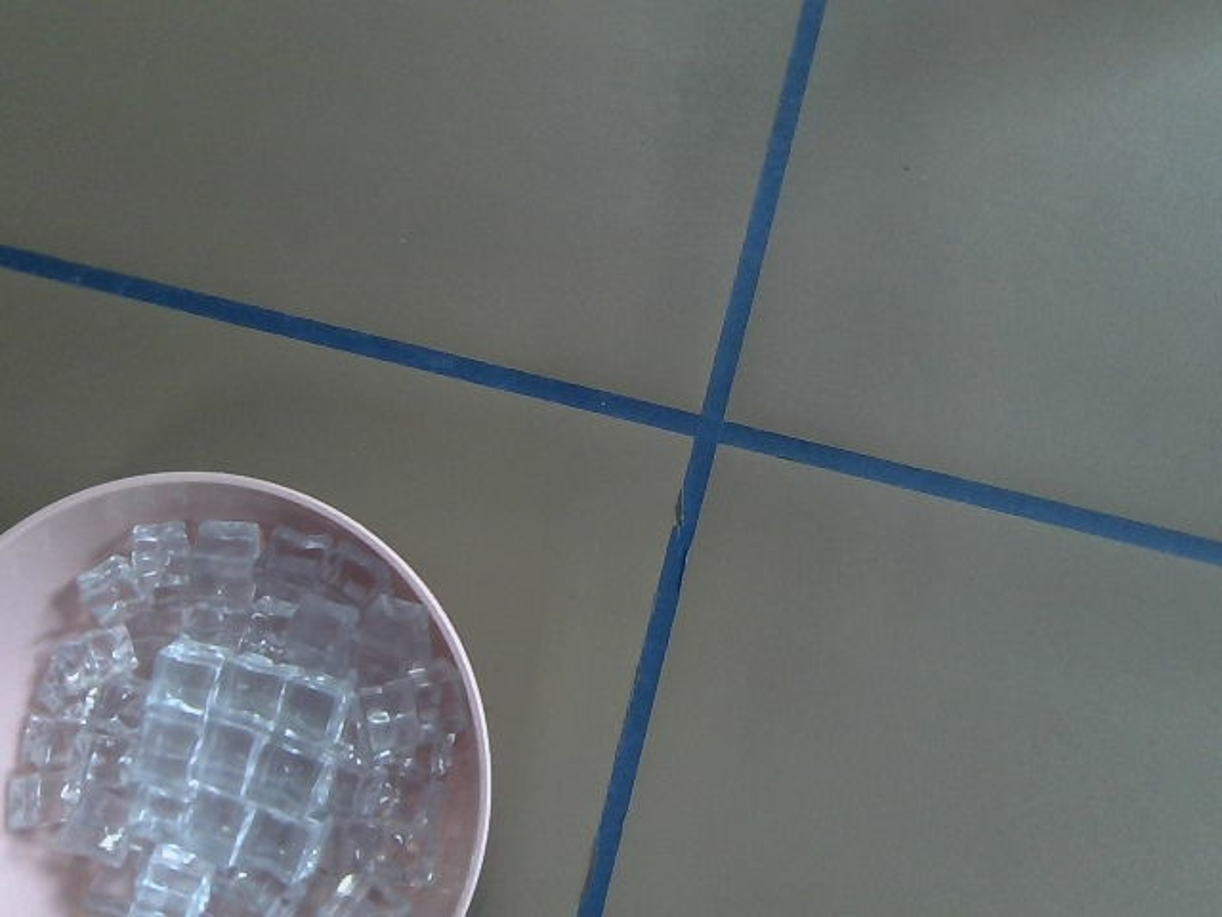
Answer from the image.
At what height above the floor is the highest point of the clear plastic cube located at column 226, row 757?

About 5.8 centimeters

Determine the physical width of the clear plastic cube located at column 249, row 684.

About 2.4 centimeters

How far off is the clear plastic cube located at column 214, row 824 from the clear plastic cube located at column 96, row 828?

About 4.7 centimeters

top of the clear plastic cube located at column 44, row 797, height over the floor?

About 5.2 centimeters

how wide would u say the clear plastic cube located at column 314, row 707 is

About 2.5 centimeters

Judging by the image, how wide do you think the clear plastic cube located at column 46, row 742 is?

About 2.0 centimeters

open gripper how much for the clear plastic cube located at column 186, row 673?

About 2.4 centimeters

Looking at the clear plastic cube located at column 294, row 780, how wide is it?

About 2.8 centimeters

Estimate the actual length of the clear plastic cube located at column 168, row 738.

About 3.0 centimeters

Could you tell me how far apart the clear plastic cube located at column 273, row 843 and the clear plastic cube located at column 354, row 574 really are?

About 10.1 centimeters

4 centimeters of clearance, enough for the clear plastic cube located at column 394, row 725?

Yes

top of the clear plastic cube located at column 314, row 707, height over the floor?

About 6.0 centimeters

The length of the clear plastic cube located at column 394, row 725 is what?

About 2.7 centimeters

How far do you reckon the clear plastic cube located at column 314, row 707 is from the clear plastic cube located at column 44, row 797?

About 10.9 centimeters

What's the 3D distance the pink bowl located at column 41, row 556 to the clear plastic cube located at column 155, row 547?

About 3.7 centimeters

